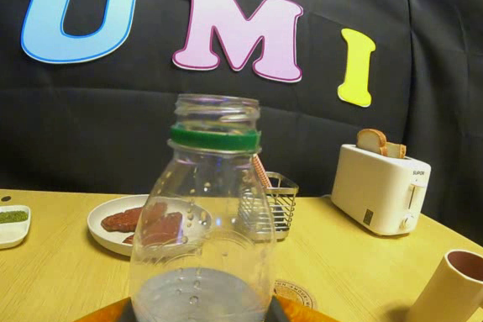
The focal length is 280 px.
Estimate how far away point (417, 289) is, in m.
0.278
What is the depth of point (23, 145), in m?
0.537
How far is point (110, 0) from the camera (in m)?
0.475
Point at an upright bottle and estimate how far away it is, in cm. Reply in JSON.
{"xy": [202, 271], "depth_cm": 9.0}
